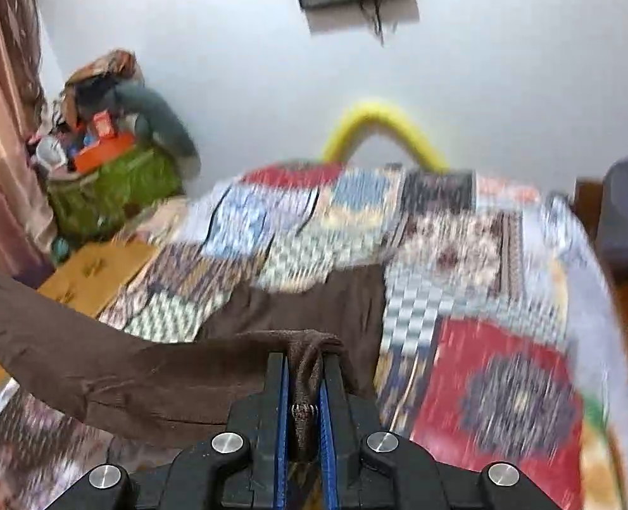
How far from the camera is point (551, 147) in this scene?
4.128ft

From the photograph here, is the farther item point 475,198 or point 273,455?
point 475,198

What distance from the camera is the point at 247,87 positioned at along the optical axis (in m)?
1.529

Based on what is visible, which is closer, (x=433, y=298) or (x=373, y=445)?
(x=373, y=445)

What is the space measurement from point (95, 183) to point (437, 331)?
5.181 ft

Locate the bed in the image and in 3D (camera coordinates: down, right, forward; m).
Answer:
(330,255), at (0.001, 0.025, 0.613)

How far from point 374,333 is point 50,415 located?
1.509 ft

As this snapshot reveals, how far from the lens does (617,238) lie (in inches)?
39.45

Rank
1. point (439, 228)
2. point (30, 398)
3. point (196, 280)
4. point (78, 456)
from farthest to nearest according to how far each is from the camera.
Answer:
point (196, 280) > point (439, 228) > point (30, 398) > point (78, 456)

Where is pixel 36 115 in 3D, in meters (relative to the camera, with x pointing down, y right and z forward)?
(-0.782, -1.491, 1.636)

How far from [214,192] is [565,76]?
1.258 metres

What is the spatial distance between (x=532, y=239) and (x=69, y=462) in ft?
2.384

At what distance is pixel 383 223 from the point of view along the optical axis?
0.698m

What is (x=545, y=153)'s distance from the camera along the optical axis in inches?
50.46

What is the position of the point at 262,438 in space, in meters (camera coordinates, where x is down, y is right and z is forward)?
(0.040, -0.011, 0.079)

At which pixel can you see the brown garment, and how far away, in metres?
(106,359), 0.179 metres

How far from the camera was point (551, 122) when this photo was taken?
1.205 meters

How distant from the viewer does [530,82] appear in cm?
115.4

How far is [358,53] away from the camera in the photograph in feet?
4.318
